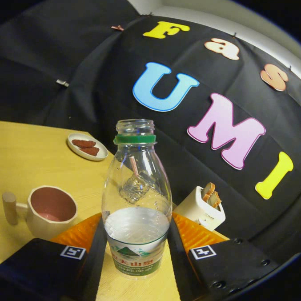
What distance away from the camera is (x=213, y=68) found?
64.0cm

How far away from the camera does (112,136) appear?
811 millimetres

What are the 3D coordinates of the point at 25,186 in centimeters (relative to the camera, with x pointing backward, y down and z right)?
(-24.0, 9.6, -29.3)

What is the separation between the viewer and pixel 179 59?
68.9 cm

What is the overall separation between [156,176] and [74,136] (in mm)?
675

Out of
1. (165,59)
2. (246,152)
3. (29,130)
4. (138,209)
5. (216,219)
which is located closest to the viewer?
(138,209)

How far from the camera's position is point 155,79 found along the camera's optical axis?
0.731 meters

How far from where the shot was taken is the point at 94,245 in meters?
0.077

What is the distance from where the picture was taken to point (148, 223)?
0.097 metres

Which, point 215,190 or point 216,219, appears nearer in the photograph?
point 216,219

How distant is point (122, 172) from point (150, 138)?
0.034m

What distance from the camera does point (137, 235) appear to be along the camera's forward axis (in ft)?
0.309

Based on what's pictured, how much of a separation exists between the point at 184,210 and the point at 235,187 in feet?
1.359

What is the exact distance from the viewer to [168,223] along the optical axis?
108 millimetres

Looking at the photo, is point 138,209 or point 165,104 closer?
point 138,209

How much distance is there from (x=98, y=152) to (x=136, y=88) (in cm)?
46.1

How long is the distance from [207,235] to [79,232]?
0.104 meters

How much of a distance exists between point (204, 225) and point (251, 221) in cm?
58.2

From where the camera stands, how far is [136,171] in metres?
0.099

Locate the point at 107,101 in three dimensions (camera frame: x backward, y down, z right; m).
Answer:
(-0.818, -0.349, -0.258)

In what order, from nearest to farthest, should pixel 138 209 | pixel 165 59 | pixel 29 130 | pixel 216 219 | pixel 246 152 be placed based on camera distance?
pixel 138 209 < pixel 216 219 < pixel 29 130 < pixel 246 152 < pixel 165 59

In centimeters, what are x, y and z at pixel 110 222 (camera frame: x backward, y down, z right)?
(-9.8, 6.4, -3.0)

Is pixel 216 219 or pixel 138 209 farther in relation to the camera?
pixel 216 219
